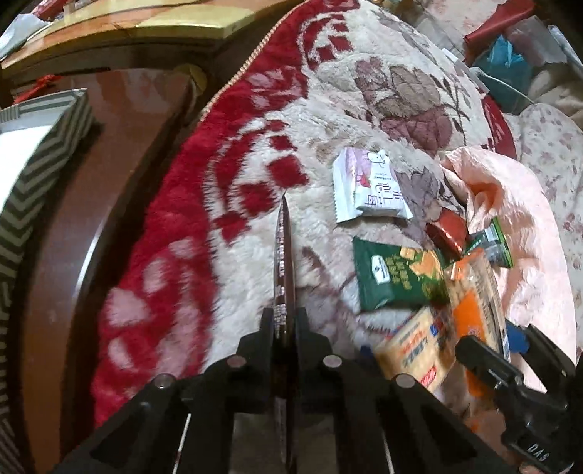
The z-distance from the camera to point (455,164) is 280 mm.
In this photo, of point (280,227) and point (323,383), the one closer to the camera is point (323,383).
From the viewpoint of this photo, point (453,118) is 261 mm away.
From point (453,118) to point (262,231) it is 335 mm.
